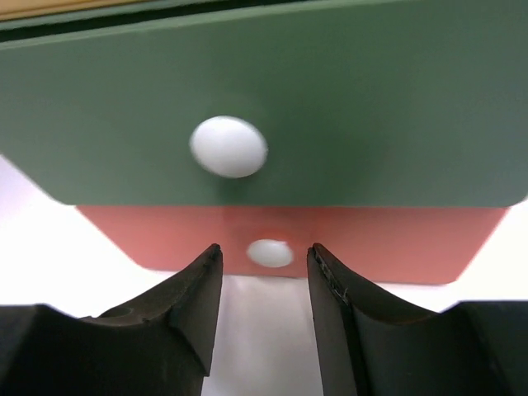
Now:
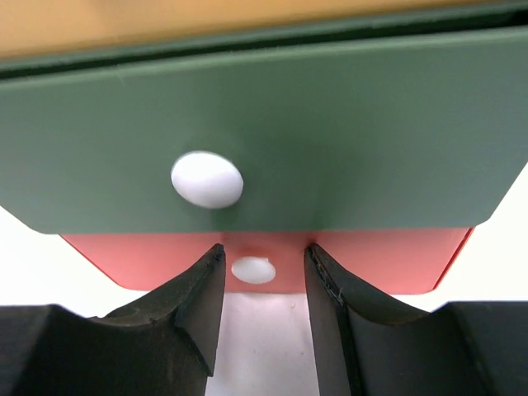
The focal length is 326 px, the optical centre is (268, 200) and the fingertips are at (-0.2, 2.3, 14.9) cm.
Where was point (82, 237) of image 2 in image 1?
[96, 208]
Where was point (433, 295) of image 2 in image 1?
[453, 288]
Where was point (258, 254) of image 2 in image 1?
[276, 234]
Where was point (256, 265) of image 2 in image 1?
[273, 247]
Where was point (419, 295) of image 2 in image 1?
[438, 287]
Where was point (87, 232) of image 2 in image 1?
[100, 204]
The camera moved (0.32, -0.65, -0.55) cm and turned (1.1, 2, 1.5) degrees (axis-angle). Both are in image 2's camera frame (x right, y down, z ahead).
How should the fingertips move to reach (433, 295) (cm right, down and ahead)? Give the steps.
In image 1: (453, 288)
Lens distortion: small
Without the rotation = (453, 288) rotated by (-1.1, -2, -1.5) degrees = (441, 288)
Disparity in x = 441 - 433 = 8 px, too small to triangulate
Estimated depth ≈ 17.2 cm
Right of the camera = (x - centre x) × depth / focal length = (433 - 268) × 17.2 / 326 = 8.7 cm
Down from the camera = (y - centre y) × depth / focal length = (295 - 200) × 17.2 / 326 = 5.0 cm
From the fingertips = (right, down, depth) - fingertips = (8.7, 5.0, 17.2) - (-0.2, 2.3, 14.9) = (8.9, 2.7, 2.3) cm
Is that point where the fingertips would close? no
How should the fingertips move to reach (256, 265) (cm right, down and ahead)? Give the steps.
In image 1: (273, 247)
Lens distortion: small
Without the rotation = (273, 247) rotated by (-1.1, -2, -1.5) degrees = (263, 253)
Disparity in y = 253 - 265 = -12 px
Pixels from centre = 253 - 200 = 53 px
Depth = (focal length × move down - pixels from centre × move ahead) / disparity = (326 × (-0.65) - 53 × (-0.55)) / (-12) = (-211.9 - (-29.15)) / (-12) = -182.75 / (-12) = 15.2 cm
Right of the camera = (x - centre x) × depth / focal length = (256 - 268) × 15.2 / 326 = -0.6 cm
Down from the camera = (y - centre y) × depth / focal length = (265 - 200) × 15.2 / 326 = 3.0 cm
From the fingertips = (right, down, depth) - fingertips = (-0.6, 3.0, 15.2) - (-0.2, 2.3, 14.9) = (-0.4, 0.7, 0.3) cm
Is that point where the fingertips would close? yes
